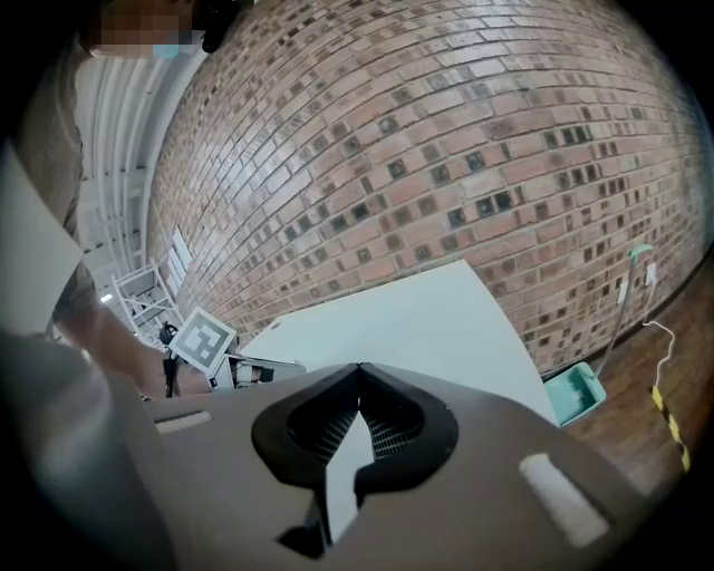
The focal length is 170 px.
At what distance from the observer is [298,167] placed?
18.05 inches

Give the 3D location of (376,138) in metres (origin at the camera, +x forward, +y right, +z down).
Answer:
(0.367, 0.046, -0.380)

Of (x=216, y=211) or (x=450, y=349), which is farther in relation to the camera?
(x=216, y=211)

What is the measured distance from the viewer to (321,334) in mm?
417

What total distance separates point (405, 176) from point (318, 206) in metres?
0.273

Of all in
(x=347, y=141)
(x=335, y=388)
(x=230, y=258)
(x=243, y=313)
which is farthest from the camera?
(x=243, y=313)

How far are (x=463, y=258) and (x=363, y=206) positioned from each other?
0.320m

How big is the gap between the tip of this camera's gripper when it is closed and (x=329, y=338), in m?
0.291

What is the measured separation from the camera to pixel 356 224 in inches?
19.08

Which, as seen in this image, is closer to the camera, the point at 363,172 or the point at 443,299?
the point at 443,299

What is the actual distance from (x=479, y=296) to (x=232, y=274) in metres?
1.037

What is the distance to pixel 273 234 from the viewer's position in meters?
0.591

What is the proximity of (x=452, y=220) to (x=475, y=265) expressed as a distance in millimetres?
148

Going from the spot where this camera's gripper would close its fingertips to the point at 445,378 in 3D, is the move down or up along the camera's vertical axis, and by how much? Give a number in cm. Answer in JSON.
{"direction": "down", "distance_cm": 5.8}

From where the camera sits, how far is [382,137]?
0.362 metres

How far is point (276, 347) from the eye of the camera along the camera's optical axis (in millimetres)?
465

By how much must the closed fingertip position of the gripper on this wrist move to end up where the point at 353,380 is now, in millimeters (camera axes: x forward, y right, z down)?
(-12, 3, 8)

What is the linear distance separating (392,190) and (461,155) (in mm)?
203

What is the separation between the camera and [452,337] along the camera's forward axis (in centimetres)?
21.4

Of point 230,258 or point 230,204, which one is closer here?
point 230,204

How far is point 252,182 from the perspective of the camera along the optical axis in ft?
1.719

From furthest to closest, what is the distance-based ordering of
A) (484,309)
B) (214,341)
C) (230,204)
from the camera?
(230,204)
(484,309)
(214,341)

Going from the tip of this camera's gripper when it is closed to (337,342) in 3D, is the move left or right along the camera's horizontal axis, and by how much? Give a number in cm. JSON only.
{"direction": "left", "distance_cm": 4.0}

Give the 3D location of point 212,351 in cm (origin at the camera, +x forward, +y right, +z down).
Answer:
(15.3, -17.4, 8.3)

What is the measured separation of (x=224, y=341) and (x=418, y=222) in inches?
18.90

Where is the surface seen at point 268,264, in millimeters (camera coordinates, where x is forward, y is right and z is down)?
(663, -387, -71)

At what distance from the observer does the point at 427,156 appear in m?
0.352
